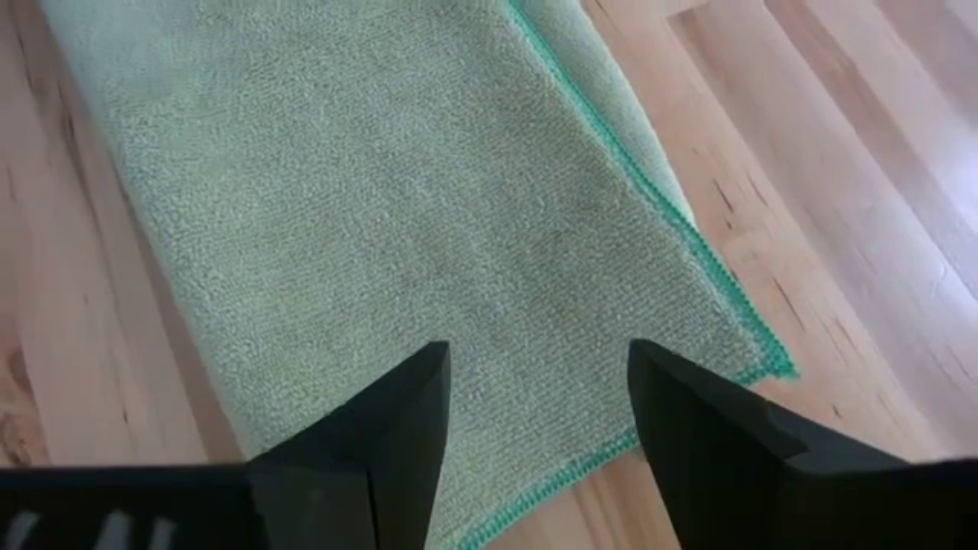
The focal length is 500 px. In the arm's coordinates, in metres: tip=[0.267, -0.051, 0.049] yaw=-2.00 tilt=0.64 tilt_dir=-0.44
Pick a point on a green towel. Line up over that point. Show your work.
Green towel: pixel (382, 199)
Spot straight below the gripper: (526, 381)
Error right in the image ≈ -0.053 m
Error up in the image ≈ 0.065 m
Image right, in the arm's axes = (cos(yaw), sin(yaw)) = (cos(-2.00), sin(-2.00)) = (-0.416, -0.909)
Image up, in the arm's axes = (-sin(yaw), cos(yaw)) = (0.909, -0.416)
Move = error right × image right + error up × image up = -0.053 × (-0.416, -0.909) + 0.065 × (0.909, -0.416) = (0.081, 0.021) m
New position = tip + move = (0.267, -0.051) + (0.081, 0.021) = (0.348, -0.030) m
Distance to move = √(0.081² + 0.021²) = 0.084 m
Already lined up (within 0.02 m)? 0.084 ≥ 0.02, so no
